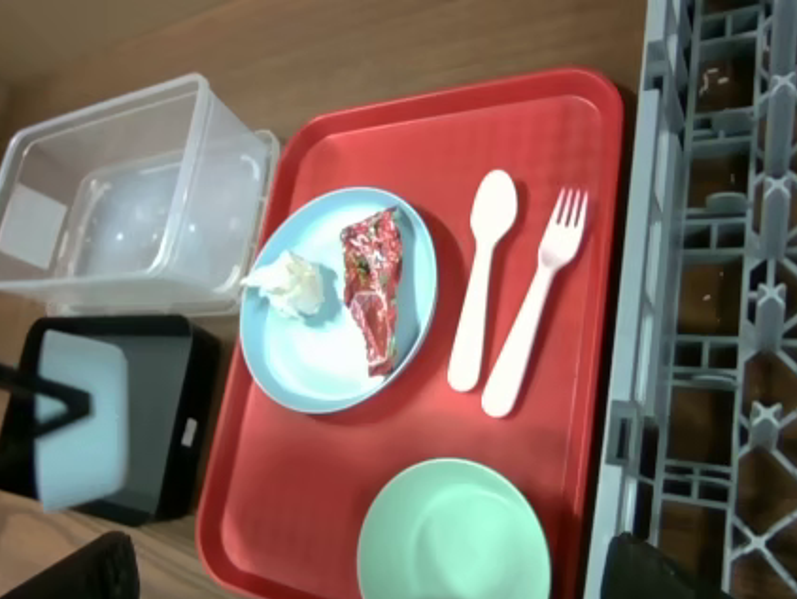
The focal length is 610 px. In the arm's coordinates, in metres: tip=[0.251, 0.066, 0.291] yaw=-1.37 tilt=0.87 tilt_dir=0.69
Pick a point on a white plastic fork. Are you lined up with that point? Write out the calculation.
White plastic fork: at (567, 225)
Spot straight below the gripper: (629, 547)
Offset right in the picture ≈ -0.016 m
Offset up in the picture ≈ 0.203 m
Picture right, in the arm's axes = (cos(yaw), sin(yaw)) = (cos(-1.37), sin(-1.37)) = (0.199, -0.980)
Picture up, in the arm's axes = (-sin(yaw), cos(yaw)) = (0.980, 0.199)
Move = offset right × picture right + offset up × picture up = -0.016 × (0.199, -0.980) + 0.203 × (0.980, 0.199) = (0.196, 0.056) m
Goal = tip + move = (0.251, 0.066) + (0.196, 0.056) = (0.447, 0.122) m
Length of the move = √(0.196² + 0.056²) = 0.204 m
Lined up (within 0.02 m)? 0.204 ≥ 0.02, so no
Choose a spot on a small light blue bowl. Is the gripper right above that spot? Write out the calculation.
Small light blue bowl: at (306, 359)
Spot straight below the gripper: (629, 547)
Offset right in the picture ≈ -0.230 m
Offset up in the picture ≈ 0.141 m
Picture right, in the arm's axes = (cos(yaw), sin(yaw)) = (cos(-1.37), sin(-1.37)) = (0.199, -0.980)
Picture up, in the arm's axes = (-sin(yaw), cos(yaw)) = (0.980, 0.199)
Move = offset right × picture right + offset up × picture up = -0.230 × (0.199, -0.980) + 0.141 × (0.980, 0.199) = (0.092, 0.253) m
Goal = tip + move = (0.251, 0.066) + (0.092, 0.253) = (0.343, 0.319) m
Length of the move = √(0.092² + 0.253²) = 0.269 m
Lined up (within 0.02 m)? 0.269 ≥ 0.02, so no
